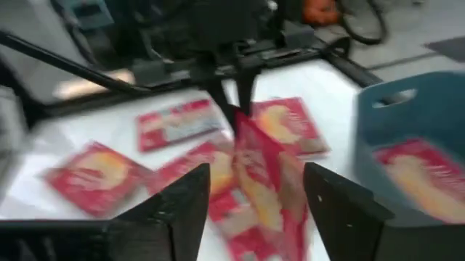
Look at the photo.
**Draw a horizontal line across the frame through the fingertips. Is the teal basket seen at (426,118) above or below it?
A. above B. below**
A

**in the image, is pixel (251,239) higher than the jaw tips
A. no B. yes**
A

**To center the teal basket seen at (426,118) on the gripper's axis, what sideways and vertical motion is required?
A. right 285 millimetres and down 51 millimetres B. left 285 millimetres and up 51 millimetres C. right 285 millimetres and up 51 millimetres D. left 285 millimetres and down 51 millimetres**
A

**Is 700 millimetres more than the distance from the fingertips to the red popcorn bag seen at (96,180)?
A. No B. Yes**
B

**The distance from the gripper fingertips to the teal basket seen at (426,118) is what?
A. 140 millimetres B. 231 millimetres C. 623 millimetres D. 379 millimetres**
D

